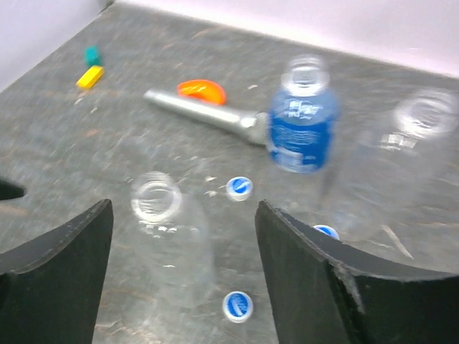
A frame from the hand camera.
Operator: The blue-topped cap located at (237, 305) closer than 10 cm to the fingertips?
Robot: Nope
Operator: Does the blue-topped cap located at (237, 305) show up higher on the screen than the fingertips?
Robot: Nope
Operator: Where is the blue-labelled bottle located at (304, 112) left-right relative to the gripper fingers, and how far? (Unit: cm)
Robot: 10.1 cm right
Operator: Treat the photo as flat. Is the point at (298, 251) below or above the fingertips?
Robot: Below
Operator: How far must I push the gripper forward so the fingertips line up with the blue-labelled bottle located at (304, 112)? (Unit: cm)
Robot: About 12.7 cm
